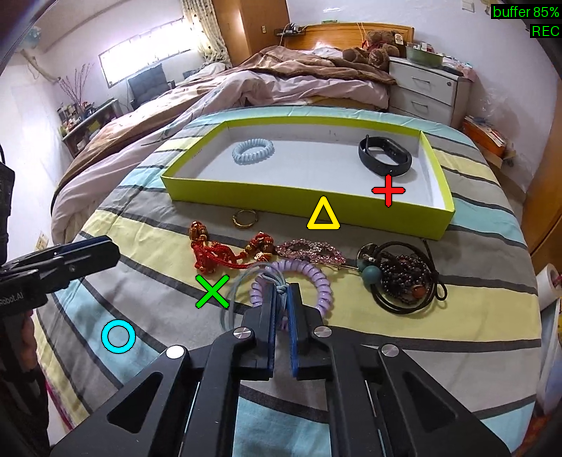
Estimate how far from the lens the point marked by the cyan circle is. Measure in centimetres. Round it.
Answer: 13 centimetres.
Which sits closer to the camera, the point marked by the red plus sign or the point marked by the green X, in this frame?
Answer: The point marked by the green X.
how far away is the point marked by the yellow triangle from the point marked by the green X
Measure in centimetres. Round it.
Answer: 10 centimetres.
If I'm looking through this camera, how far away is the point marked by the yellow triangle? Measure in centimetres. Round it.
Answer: 17 centimetres.
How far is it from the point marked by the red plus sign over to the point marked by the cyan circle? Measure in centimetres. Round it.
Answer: 28 centimetres.
